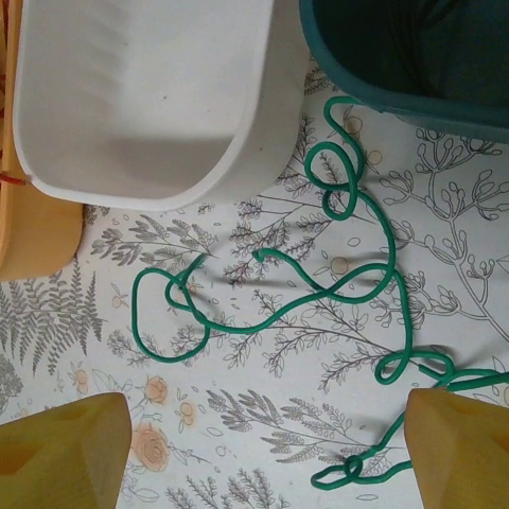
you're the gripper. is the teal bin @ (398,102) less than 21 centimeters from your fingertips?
Yes
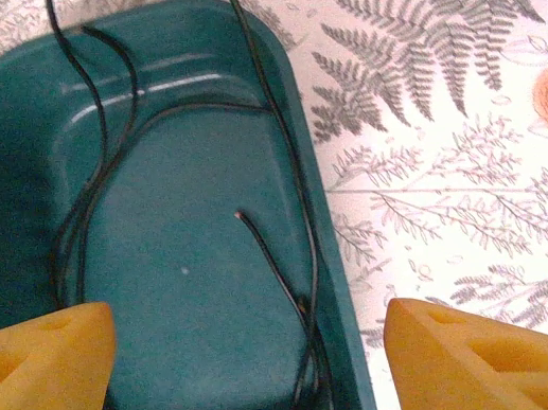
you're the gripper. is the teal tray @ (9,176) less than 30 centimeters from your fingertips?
Yes
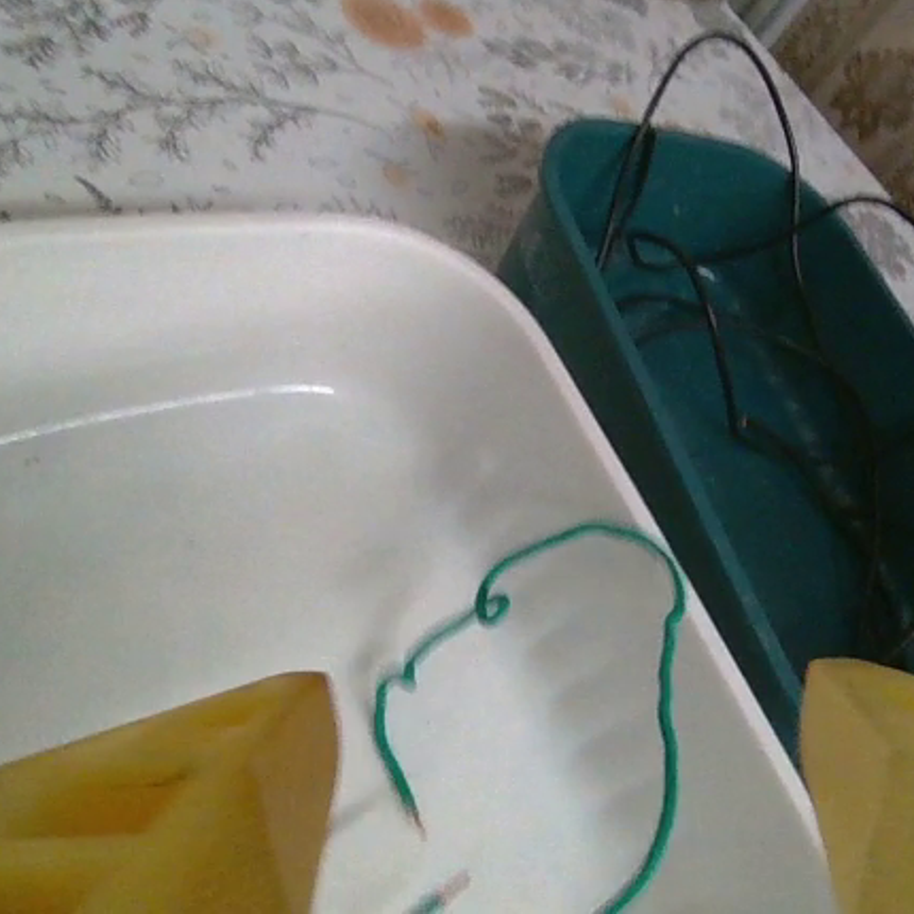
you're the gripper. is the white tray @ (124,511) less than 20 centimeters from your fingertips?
Yes
